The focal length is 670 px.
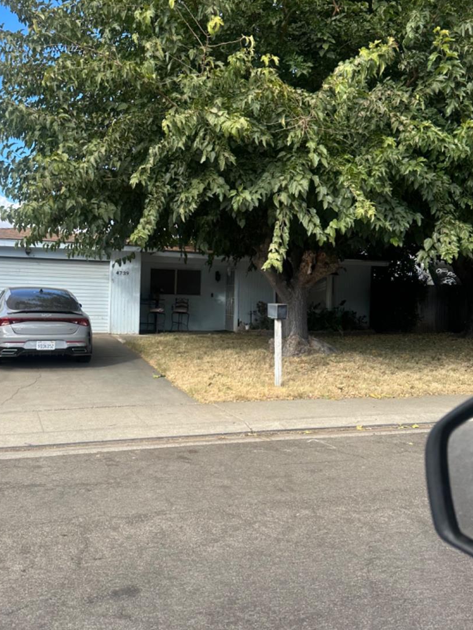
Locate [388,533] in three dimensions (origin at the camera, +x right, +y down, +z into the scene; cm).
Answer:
(101, 146, 458)

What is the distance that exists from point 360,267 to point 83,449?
16.8 m

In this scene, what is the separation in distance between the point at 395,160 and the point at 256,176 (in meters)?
2.09

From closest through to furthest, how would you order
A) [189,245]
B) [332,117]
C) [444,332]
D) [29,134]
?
[332,117], [29,134], [189,245], [444,332]

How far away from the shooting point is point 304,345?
13751mm

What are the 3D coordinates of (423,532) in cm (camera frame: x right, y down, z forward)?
(125, 146, 462)

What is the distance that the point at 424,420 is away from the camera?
28.5 ft

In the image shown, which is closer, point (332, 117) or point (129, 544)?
point (129, 544)

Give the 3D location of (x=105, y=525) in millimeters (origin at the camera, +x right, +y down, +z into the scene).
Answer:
(-913, 1456, 4702)

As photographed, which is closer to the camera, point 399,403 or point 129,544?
point 129,544

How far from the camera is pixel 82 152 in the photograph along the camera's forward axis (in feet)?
33.7

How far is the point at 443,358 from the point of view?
14.2 meters

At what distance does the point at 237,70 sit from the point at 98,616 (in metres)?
7.22

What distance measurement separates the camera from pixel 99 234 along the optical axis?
12422 mm

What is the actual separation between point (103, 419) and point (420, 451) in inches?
148

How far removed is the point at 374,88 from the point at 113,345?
9241 mm

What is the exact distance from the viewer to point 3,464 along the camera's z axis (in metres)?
6.39

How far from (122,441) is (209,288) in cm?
1446

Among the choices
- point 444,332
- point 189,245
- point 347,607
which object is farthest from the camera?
point 444,332

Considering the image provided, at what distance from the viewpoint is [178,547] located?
4308mm

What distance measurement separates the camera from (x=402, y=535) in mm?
4563

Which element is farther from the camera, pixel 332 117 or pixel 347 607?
pixel 332 117

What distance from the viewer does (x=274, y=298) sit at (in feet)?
65.1
